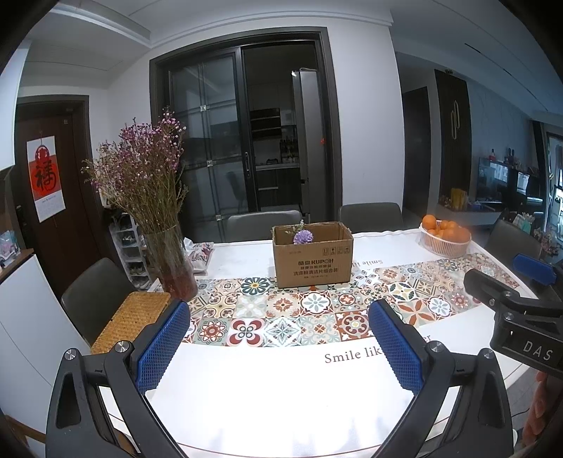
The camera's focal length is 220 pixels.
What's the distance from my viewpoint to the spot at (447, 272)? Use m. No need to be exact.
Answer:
0.6
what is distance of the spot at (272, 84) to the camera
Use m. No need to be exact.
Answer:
3.0
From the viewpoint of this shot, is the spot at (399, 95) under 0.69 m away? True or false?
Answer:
False
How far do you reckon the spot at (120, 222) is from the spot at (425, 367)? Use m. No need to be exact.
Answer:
2.2
